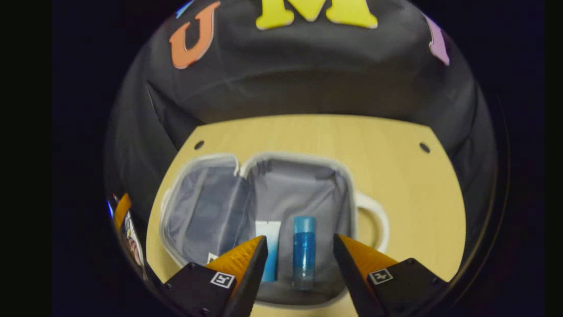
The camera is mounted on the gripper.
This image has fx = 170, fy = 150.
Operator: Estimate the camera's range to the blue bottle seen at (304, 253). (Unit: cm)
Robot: Depth: 22.5 centimetres.
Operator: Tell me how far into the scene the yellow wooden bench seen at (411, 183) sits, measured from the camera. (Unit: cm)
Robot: About 32.9 centimetres.
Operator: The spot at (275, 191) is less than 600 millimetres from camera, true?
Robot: Yes.
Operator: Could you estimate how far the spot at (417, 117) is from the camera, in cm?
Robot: 51.1 centimetres, roughly.
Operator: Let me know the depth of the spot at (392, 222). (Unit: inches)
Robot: 10.8 inches or so.
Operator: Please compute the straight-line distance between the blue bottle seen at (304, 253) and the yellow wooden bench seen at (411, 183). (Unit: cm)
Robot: The distance is about 32.9 centimetres.
